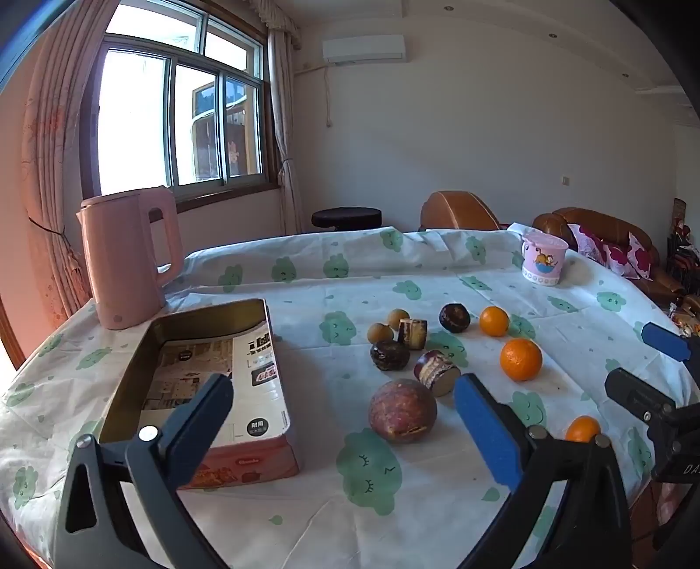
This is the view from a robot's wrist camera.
The photo places the spot at (436, 251) at a depth of 0.475 m.
The photo places the spot at (243, 448) at a depth of 0.131 m.
The photo places the spot at (183, 441) at a depth of 0.062 m.
The photo places the spot at (558, 379) at a depth of 0.203 m.
The photo places the spot at (377, 124) at a depth of 2.125 m.
The photo places the spot at (331, 205) at a depth of 2.532 m.
